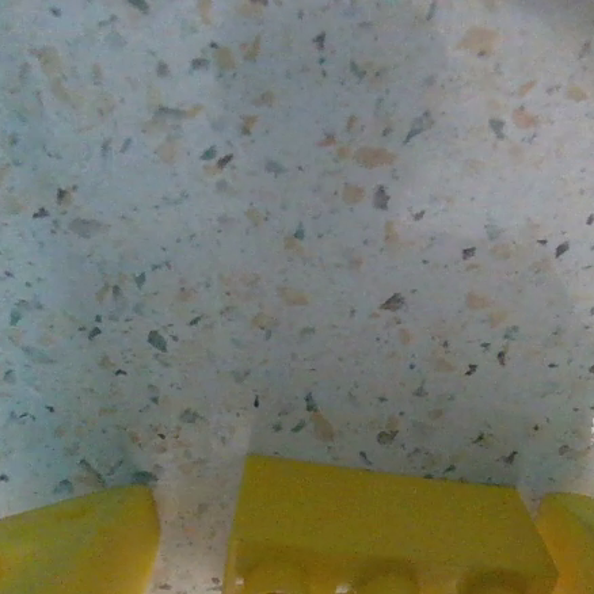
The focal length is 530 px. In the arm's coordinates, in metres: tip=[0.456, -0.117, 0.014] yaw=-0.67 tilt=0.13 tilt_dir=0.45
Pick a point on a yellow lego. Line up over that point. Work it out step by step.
Yellow lego: pixel (350, 559)
Going straight down, the gripper lands at: (343, 518)
Gap right in the image ≈ 0.000 m
Gap up in the image ≈ 0.008 m (measured in the arm's xy plane; from this camera angle, the point appears below the landing spot)
Image right, in the arm's axes = (cos(yaw), sin(yaw)) = (cos(-0.67), sin(-0.67)) = (0.784, -0.621)
Image up, in the arm's axes = (-sin(yaw), cos(yaw)) = (0.621, 0.784)
Move = gap right * image right + gap up * image up = 0.000 * (0.784, -0.621) + 0.008 * (0.621, 0.784) = (0.005, 0.006) m
Goal = tip + move = (0.456, -0.117) + (0.005, 0.006) = (0.461, -0.111) m
Length of the move = sqrt(0.005^2 + 0.006^2) = 0.008 m
Lined up to begin with (within 0.02 m)? 0.008 < 0.02, so yes
